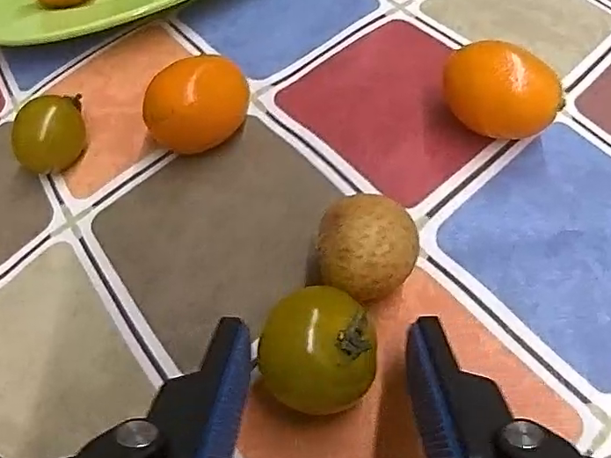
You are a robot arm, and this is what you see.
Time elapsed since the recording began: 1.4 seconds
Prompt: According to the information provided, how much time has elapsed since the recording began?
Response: 1.4 seconds.

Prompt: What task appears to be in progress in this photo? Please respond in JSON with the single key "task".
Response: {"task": "picking up a small round green fruit from the table with a gripper"}

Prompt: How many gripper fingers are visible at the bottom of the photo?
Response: Two fingers.

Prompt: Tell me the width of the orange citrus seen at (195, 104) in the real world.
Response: around 3.4 centimeters

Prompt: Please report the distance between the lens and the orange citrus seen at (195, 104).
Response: around 15.7 centimeters

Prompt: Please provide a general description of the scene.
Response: Several small fruits rest on a surface with a colourful pattern of diamond-shaped tiles, with part of a plate visible at the upper left. Two dark gripper fingers extend from the bottom edge of the view, on either side of one of the fruits.

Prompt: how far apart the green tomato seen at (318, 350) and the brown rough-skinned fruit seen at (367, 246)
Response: around 2.7 centimeters

